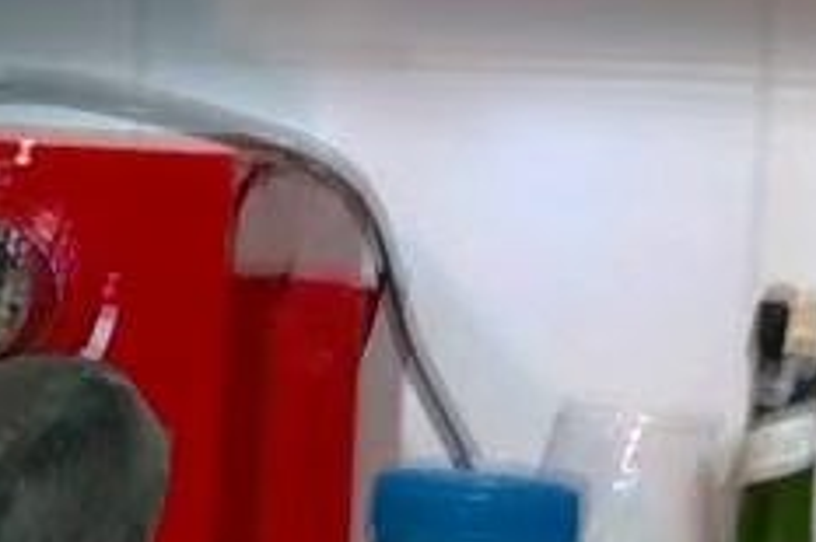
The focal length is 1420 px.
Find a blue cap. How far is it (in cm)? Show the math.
Pixel: (436, 519)
Opposite edges: (371, 514), (577, 526)
Size in pixels = √((577 − 371)² + (526 − 514)²) = 206 px
Real size ≈ 2.8 cm
Distance from the camera = focal length × real size / size in pixels = 1420 × 2.8 / 206 = 19.3 cm
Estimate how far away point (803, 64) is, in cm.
64.3
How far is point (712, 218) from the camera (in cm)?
64.4
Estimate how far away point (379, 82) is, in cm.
66.3
